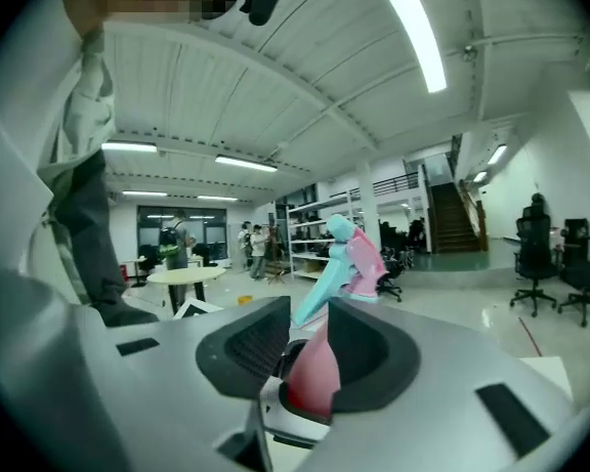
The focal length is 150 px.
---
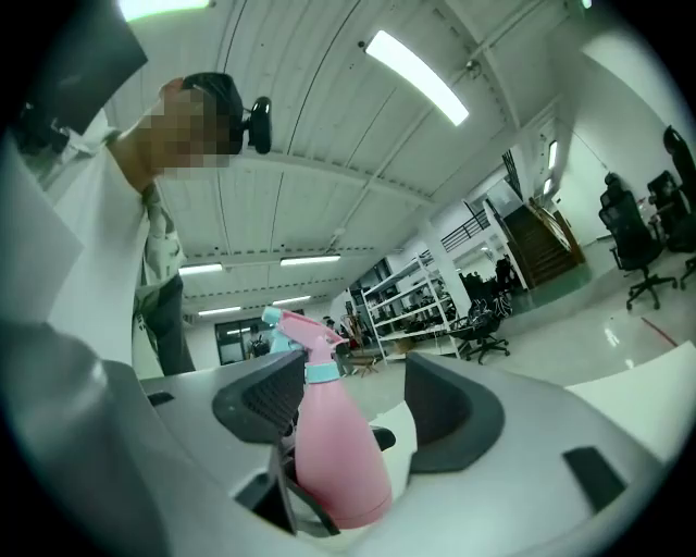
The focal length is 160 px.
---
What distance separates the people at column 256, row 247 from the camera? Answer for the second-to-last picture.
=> It's about 13.9 feet away.
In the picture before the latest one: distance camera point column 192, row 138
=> About 6.6 feet from the camera.
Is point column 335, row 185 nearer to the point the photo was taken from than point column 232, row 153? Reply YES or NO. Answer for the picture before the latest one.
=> NO
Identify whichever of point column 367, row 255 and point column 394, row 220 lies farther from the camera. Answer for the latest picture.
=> Point column 367, row 255 is more distant.
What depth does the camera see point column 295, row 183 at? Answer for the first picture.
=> 14.2 feet from the camera.
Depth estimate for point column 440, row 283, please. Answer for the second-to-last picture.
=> Depth: 7.1 feet.
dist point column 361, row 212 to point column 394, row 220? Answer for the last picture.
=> About 2.9 feet apart.
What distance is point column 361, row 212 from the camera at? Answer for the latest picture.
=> Approximately 9.0 feet.
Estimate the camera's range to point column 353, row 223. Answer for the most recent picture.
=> It's 9.7 feet away.
